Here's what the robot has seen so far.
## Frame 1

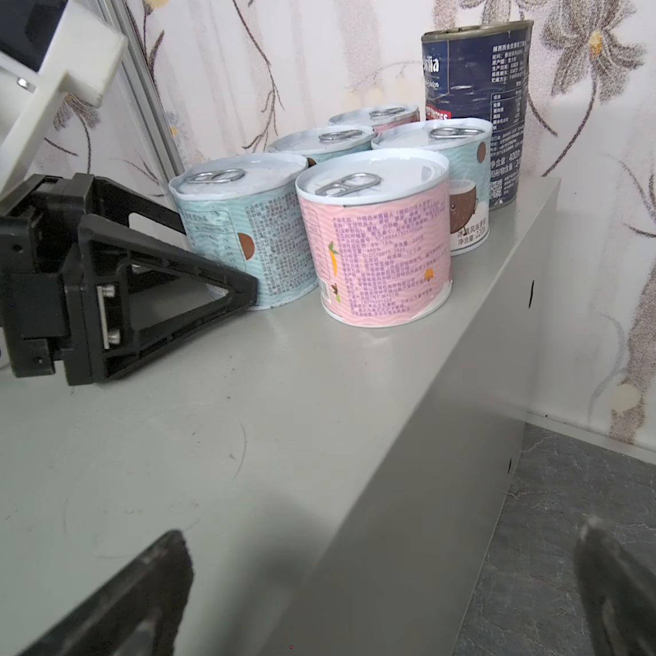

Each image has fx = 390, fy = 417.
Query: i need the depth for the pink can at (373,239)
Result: about 17.1 cm
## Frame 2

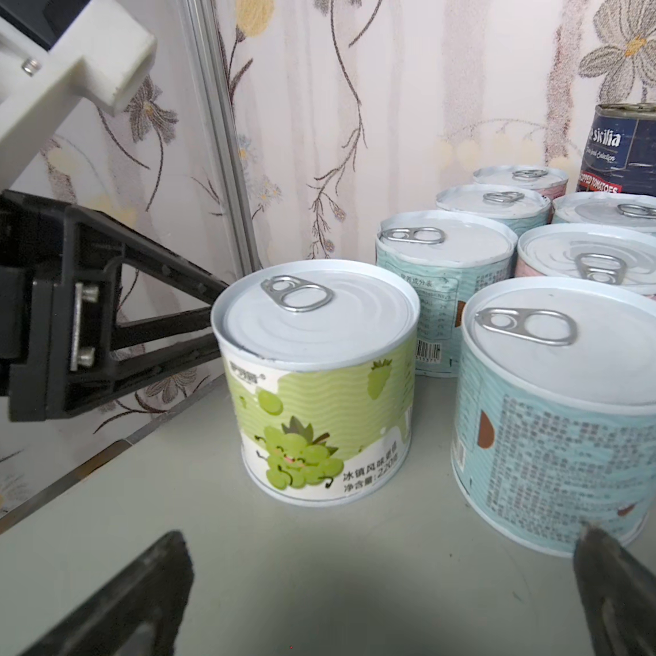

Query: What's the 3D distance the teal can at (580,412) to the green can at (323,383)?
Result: about 7.1 cm
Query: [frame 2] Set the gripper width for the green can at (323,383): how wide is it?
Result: about 6.3 cm
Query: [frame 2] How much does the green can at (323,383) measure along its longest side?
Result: about 9.2 cm
